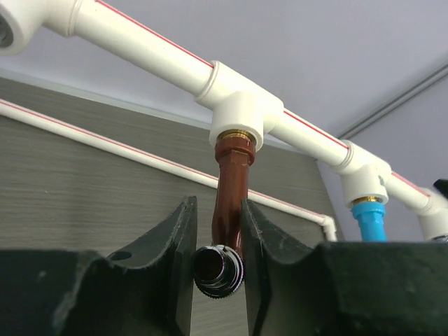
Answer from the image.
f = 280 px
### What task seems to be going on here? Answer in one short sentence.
The gripper seems to be handling a brown fitting attached to a white pipe.

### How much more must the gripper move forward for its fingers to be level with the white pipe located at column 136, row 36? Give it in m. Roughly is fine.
0.09

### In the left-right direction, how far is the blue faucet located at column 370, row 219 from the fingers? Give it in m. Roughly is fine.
right: 0.13

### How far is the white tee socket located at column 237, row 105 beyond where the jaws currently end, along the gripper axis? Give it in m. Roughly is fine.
0.07

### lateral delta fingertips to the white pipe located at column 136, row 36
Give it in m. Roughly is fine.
left: 0.05

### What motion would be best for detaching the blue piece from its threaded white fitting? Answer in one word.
Twisting

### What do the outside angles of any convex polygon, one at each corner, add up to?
360 degrees

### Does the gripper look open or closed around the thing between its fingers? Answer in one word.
Closed

